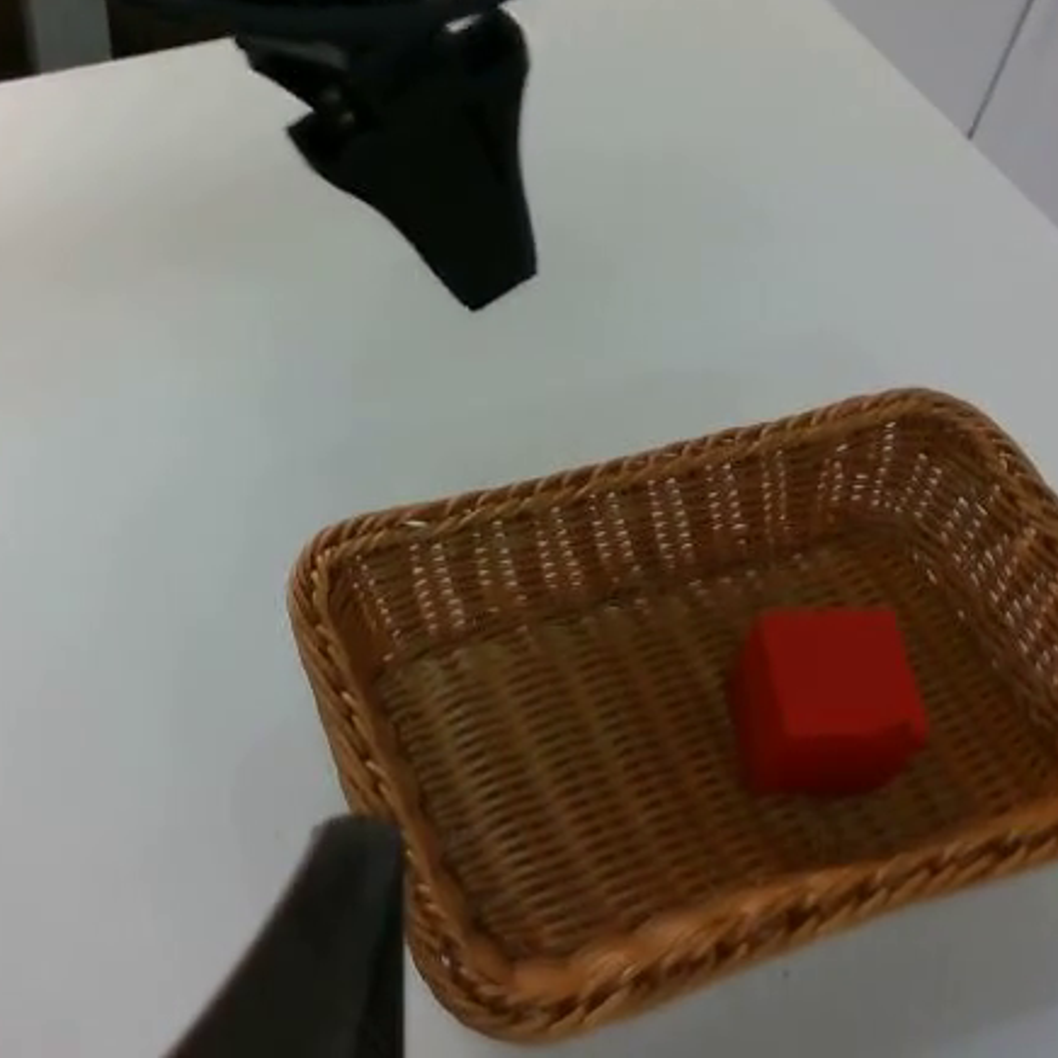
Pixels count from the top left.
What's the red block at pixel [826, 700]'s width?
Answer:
6.6cm.
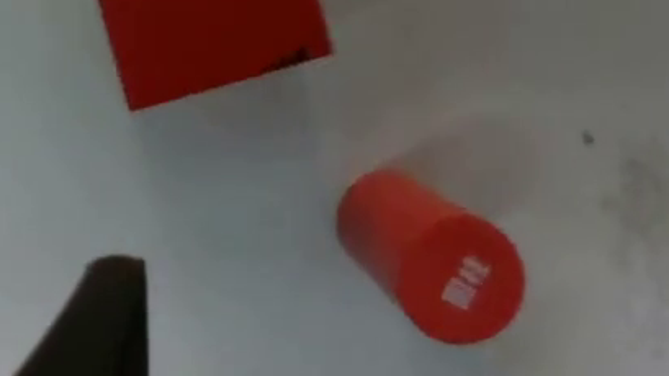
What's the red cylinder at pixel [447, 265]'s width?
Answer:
2.6cm.
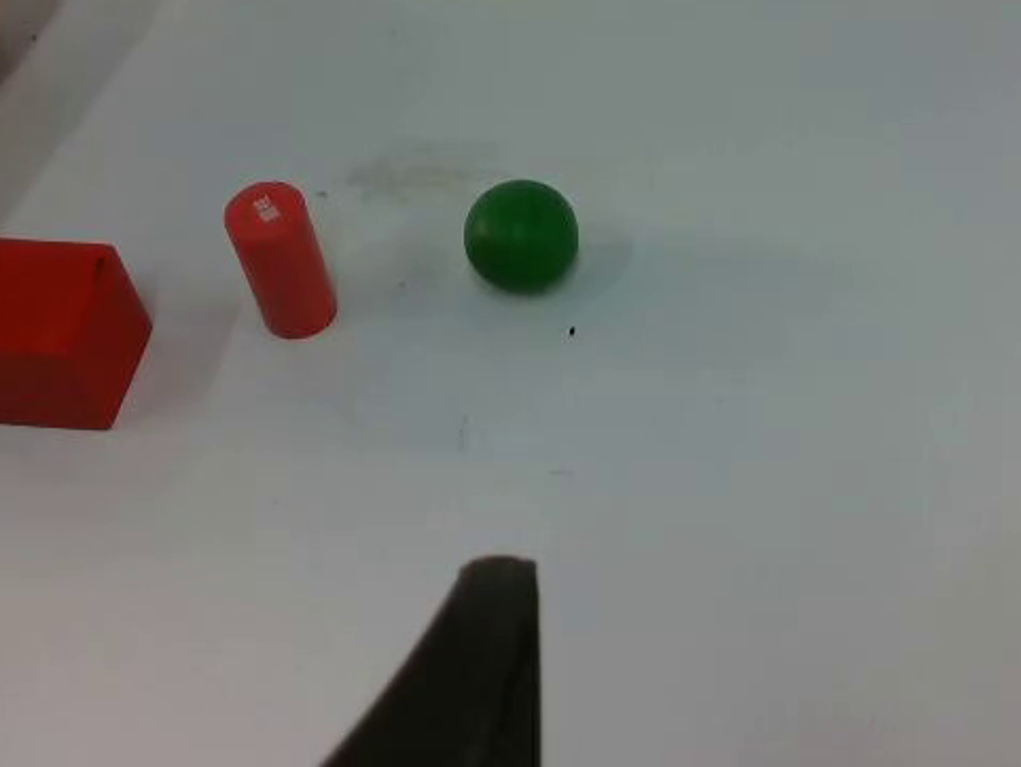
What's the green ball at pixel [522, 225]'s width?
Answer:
4.3cm.
